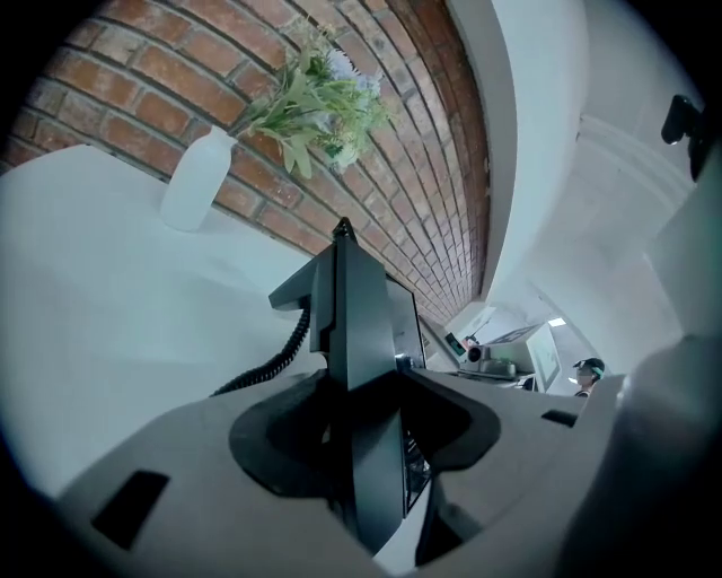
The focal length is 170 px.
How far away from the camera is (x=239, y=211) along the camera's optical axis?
0.896 feet

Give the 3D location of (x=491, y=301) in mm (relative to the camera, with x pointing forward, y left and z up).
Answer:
(2074, -1825, -199)

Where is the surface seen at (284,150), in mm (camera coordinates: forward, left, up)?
(171, 98, 175)

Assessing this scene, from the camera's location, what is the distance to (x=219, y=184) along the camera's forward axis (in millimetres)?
157

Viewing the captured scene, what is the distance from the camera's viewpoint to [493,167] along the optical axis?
0.467 metres

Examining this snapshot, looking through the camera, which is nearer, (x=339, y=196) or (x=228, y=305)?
(x=228, y=305)

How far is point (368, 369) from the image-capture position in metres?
0.096

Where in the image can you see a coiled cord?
(281, 358)

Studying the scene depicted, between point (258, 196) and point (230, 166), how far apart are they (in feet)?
0.253

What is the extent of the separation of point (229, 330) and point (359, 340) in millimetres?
131

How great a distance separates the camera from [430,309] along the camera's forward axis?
4.274 ft

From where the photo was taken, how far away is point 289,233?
361 mm

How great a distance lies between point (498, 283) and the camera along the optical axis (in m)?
1.607

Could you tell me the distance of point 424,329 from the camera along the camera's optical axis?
3.736 feet

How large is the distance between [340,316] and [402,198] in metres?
0.464

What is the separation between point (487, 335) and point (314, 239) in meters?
5.251

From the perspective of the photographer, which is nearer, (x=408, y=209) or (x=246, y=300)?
(x=246, y=300)

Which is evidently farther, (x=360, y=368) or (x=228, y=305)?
(x=228, y=305)
